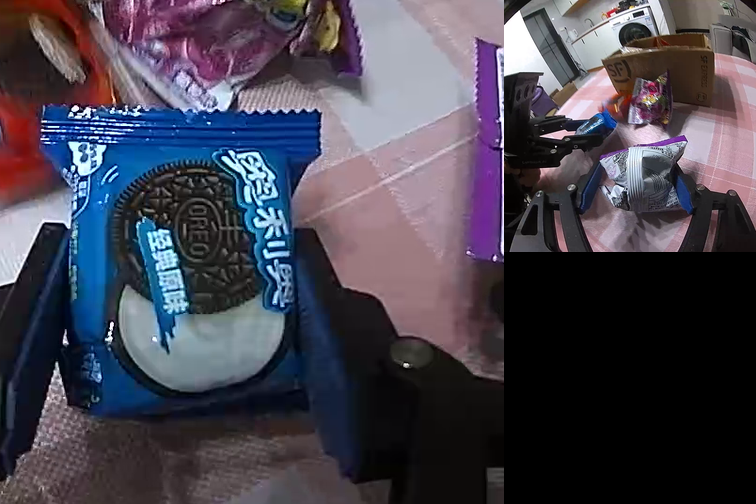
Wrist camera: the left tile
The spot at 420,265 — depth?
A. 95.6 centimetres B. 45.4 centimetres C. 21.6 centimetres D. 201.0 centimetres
C.

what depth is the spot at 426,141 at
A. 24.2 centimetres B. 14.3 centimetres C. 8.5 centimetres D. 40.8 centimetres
A.

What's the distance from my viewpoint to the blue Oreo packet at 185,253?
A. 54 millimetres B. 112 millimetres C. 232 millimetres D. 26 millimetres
B.

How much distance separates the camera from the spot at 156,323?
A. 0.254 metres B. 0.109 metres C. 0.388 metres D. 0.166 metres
B.

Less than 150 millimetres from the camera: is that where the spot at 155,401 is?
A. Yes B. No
A.

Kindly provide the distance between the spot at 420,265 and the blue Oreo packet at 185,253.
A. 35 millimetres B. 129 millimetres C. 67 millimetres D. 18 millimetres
B.

